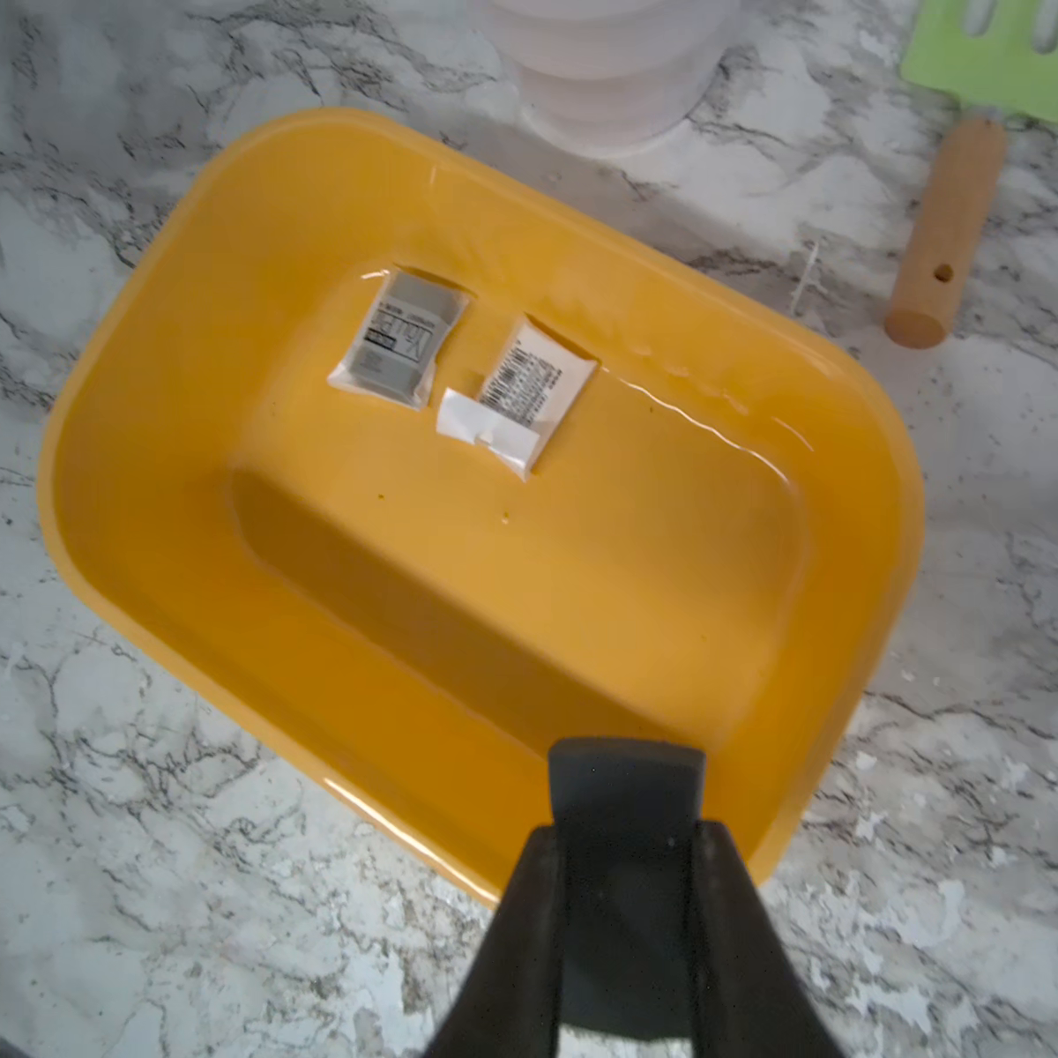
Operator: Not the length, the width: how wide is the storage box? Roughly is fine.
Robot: The storage box is approximately 0.17 metres in width.
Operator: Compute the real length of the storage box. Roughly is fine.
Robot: End to end, the storage box spans about 0.24 metres.
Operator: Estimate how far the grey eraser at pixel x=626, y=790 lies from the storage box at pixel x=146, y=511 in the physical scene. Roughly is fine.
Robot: The storage box and the grey eraser are 0.20 metres apart.
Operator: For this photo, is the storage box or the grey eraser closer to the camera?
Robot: Out of the storage box and the grey eraser, closest to the camera is the grey eraser.
